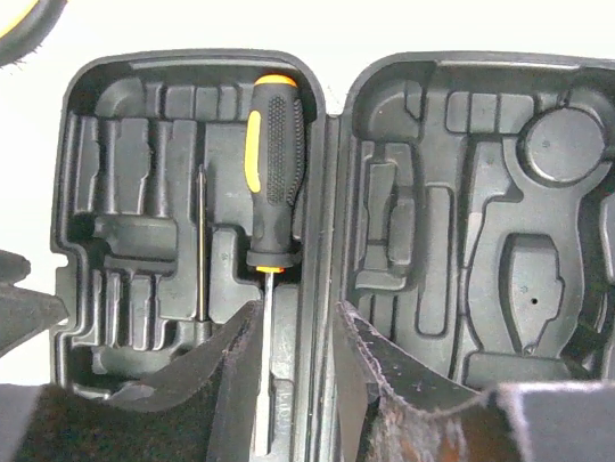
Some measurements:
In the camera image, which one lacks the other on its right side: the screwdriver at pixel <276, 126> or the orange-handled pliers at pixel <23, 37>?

the screwdriver

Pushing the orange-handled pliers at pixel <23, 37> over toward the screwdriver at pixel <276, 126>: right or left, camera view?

right

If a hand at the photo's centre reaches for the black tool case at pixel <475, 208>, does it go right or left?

right

